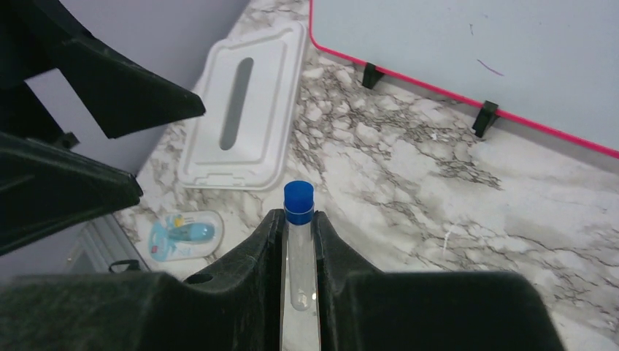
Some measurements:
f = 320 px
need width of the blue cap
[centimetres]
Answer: 1.2 cm
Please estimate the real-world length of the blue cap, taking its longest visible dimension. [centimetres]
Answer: 1.9 cm
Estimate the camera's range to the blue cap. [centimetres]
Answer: 13.3 cm
